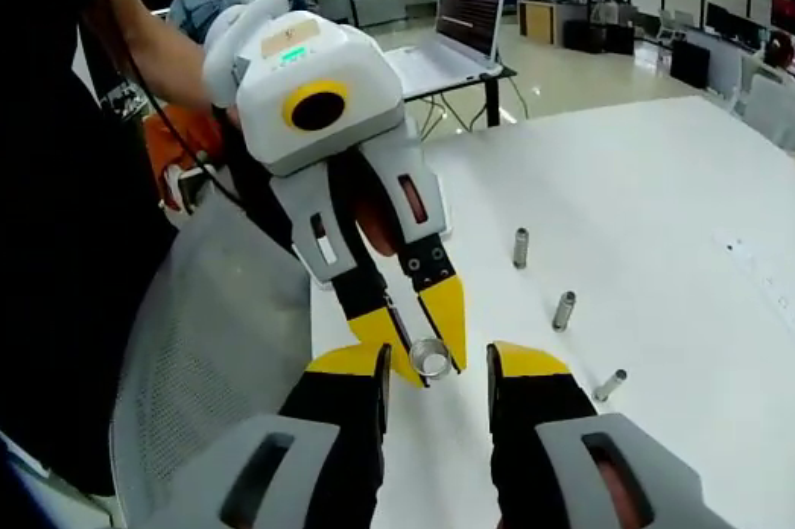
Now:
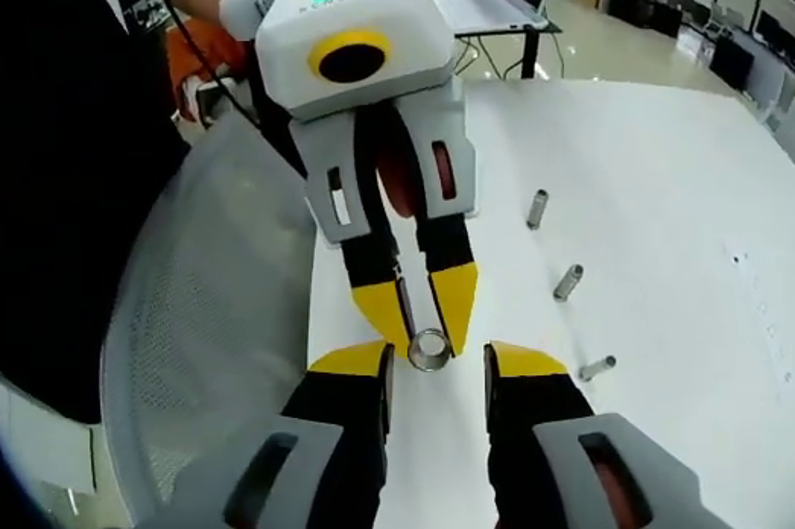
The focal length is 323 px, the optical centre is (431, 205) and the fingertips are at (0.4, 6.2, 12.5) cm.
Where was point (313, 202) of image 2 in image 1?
[301, 250]
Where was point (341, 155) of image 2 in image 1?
[320, 201]
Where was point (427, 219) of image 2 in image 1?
[406, 244]
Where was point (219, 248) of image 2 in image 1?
[217, 329]
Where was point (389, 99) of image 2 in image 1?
[355, 145]
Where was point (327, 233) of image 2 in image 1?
[317, 274]
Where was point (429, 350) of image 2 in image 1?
[430, 369]
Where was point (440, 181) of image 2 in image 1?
[411, 209]
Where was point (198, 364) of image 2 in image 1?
[207, 435]
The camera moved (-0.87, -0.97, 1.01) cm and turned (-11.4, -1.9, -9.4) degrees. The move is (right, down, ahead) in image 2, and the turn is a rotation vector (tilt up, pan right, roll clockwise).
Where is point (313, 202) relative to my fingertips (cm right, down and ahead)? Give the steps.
Match in image 1: (301, 250)
Lens distortion: too large to triangulate
Estimated depth: about 13.9 cm
Right of the camera: about -5.3 cm
Down from the camera: about -0.1 cm
Offset = (right, down, depth) - fingertips = (-5.3, -0.1, 13.9) - (0.4, 6.2, 12.5) = (-5.7, -6.3, 1.4) cm
Between the fingers? no
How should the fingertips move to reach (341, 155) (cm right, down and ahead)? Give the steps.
Match in image 1: (320, 201)
Lens distortion: too large to triangulate
Estimated depth: about 13.9 cm
Right of the camera = (x - centre x) * depth / focal length = (341 - 431) * 13.9 / 323 = -3.9 cm
Down from the camera = (y - centre y) * depth / focal length = (155 - 205) * 13.9 / 323 = -2.2 cm
Offset = (right, down, depth) - fingertips = (-3.9, -2.2, 13.9) - (0.4, 6.2, 12.5) = (-4.3, -8.4, 1.4) cm
Between the fingers? no
